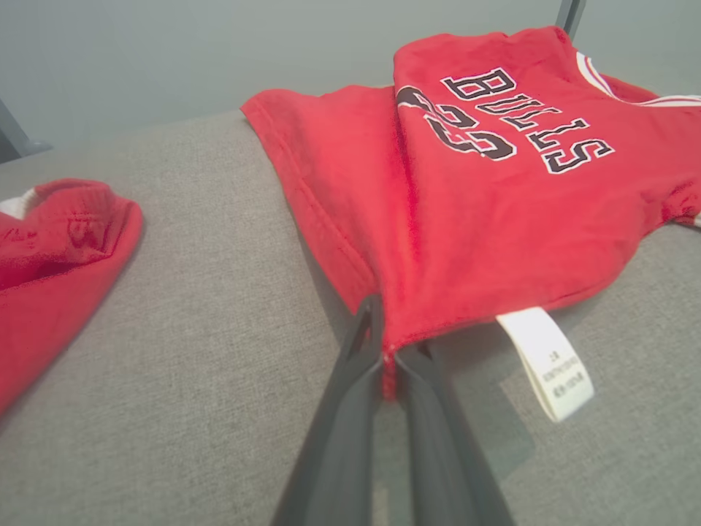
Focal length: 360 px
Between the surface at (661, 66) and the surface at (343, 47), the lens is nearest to the surface at (661, 66).
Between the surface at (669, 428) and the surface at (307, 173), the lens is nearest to the surface at (669, 428).
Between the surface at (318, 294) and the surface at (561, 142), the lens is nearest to the surface at (318, 294).
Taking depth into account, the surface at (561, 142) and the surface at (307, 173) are 178 mm apart.
